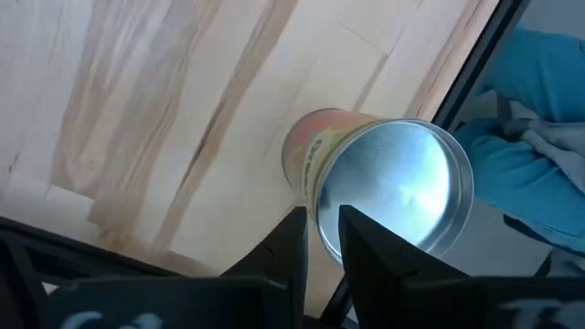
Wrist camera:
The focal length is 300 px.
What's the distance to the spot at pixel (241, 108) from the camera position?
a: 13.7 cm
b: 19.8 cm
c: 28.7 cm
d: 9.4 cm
b
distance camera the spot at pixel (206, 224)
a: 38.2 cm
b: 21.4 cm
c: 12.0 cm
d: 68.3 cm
b
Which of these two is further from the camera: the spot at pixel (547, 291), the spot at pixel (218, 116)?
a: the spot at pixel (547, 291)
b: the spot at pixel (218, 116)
b
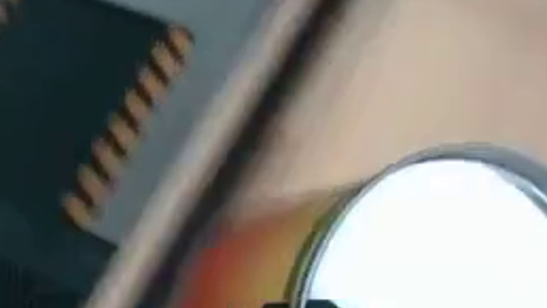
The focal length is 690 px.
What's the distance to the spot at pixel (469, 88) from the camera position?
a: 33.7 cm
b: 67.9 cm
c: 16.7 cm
a
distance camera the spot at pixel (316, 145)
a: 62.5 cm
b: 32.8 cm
b
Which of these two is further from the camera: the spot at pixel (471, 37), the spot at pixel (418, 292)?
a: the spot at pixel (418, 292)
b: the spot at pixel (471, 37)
b
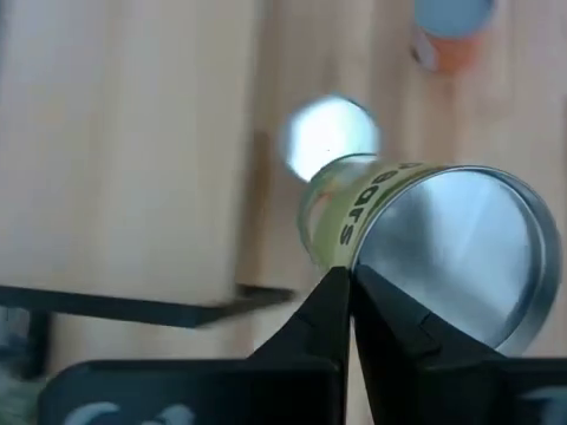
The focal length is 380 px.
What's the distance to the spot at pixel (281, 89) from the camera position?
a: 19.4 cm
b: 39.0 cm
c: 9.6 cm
b
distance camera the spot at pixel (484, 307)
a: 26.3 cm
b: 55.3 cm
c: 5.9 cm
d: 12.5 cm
d
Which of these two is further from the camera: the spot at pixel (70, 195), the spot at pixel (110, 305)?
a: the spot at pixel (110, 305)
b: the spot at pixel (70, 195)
b
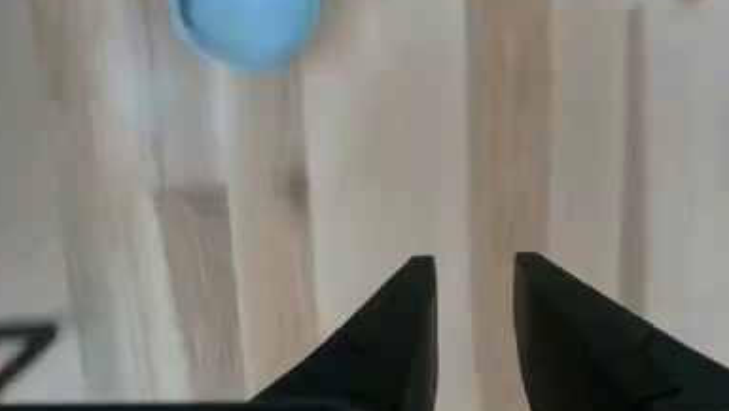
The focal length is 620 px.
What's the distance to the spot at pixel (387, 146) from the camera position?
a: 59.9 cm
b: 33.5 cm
b
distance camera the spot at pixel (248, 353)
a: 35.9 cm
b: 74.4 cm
a
